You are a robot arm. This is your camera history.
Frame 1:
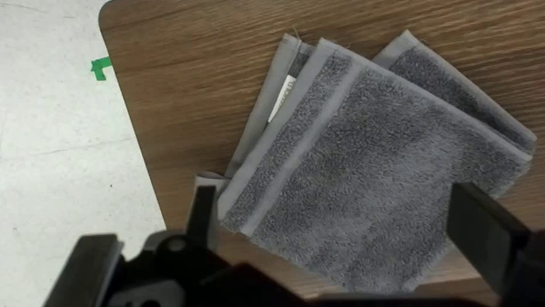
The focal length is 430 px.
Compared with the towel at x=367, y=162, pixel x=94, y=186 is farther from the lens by 94.2cm.
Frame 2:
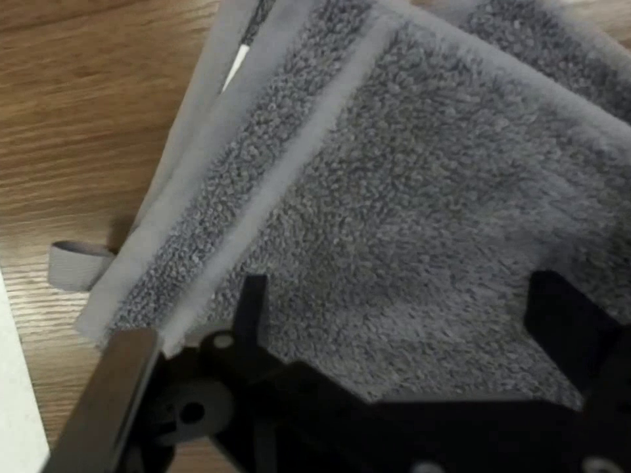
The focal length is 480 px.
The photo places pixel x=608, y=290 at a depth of 16.2cm.
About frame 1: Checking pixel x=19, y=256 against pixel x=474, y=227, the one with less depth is pixel x=474, y=227.
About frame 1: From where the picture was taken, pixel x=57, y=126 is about 122.4cm away.
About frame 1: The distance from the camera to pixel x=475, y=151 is 30.7cm.
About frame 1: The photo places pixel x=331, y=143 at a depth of 33.0cm.
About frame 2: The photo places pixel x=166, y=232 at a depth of 19.3cm.
